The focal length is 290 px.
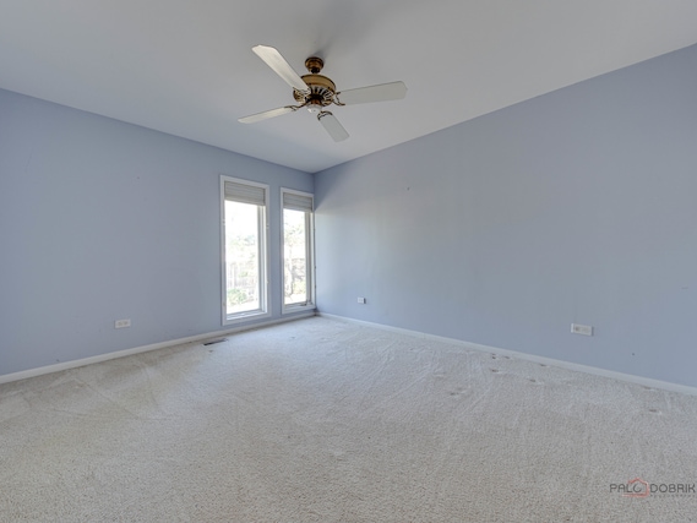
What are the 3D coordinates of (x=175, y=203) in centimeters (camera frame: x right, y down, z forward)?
(-218, -72, 354)

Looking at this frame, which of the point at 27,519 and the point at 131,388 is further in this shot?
the point at 131,388

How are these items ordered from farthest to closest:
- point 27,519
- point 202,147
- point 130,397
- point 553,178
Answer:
point 202,147 → point 553,178 → point 130,397 → point 27,519

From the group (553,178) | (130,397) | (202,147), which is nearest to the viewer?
(130,397)

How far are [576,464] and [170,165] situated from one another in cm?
452

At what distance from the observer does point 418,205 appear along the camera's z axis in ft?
12.8

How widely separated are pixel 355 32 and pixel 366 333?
10.9 feet

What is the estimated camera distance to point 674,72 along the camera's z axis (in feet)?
7.76

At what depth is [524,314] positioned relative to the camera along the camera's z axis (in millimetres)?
3093

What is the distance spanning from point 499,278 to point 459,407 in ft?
5.31

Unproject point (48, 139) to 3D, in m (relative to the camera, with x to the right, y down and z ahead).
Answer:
(-2.91, -1.19, 2.66)

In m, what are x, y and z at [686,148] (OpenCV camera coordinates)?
(2.57, -0.86, 2.34)

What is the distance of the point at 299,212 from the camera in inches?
205

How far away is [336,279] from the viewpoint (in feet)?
16.2

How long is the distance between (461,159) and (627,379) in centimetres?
260

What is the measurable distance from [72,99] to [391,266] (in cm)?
395

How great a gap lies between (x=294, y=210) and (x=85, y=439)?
12.9ft

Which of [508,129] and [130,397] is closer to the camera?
[130,397]

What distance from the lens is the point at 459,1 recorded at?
5.83ft

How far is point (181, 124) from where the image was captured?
3.25 meters

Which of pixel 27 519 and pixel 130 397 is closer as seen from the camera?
pixel 27 519

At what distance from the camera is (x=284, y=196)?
4.84 meters

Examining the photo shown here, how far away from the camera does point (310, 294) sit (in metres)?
5.30
